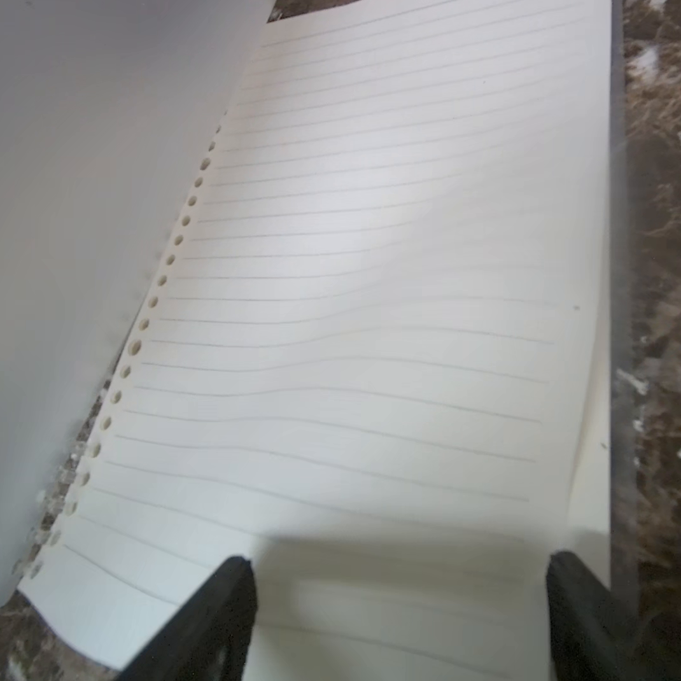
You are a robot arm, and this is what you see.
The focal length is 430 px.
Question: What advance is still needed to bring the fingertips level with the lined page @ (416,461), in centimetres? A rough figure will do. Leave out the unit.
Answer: 3

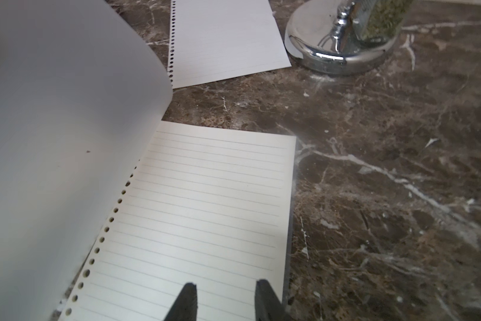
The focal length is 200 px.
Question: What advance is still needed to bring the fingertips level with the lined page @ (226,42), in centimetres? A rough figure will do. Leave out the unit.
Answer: 31

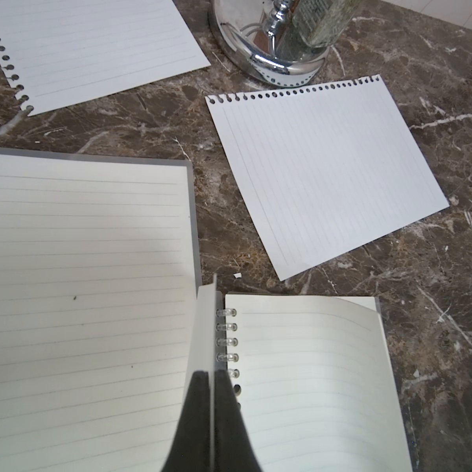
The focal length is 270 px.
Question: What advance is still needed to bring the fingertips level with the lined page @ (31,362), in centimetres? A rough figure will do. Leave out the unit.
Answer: 5

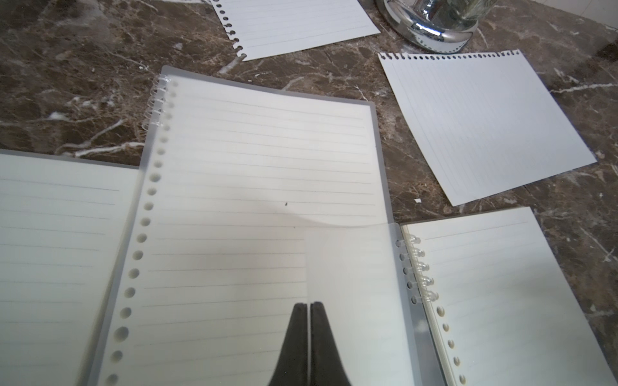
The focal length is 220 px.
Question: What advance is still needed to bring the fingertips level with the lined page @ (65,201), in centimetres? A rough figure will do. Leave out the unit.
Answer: 5

